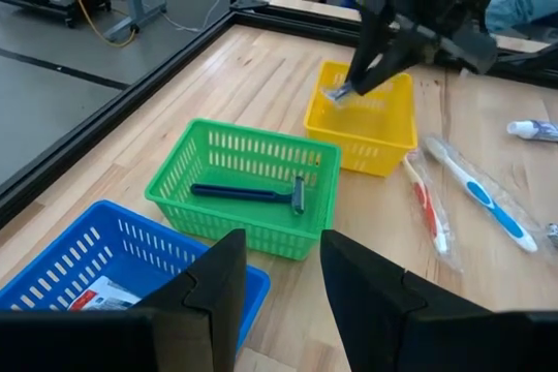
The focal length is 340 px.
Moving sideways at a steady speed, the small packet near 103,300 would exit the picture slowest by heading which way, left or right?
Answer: right
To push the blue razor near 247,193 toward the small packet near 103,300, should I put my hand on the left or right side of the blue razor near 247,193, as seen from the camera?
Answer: right
